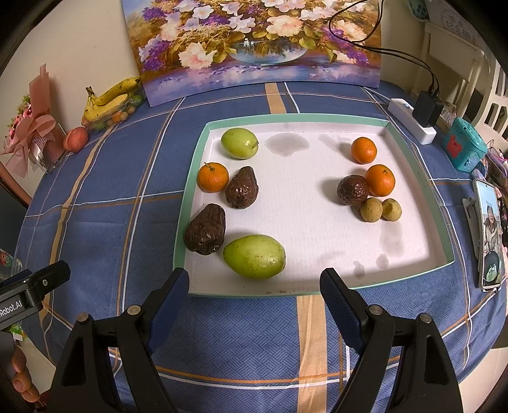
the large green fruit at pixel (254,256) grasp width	0.037 m
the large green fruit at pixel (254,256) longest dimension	0.053 m
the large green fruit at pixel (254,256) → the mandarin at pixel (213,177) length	0.103 m
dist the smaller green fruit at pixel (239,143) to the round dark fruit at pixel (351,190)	0.137 m
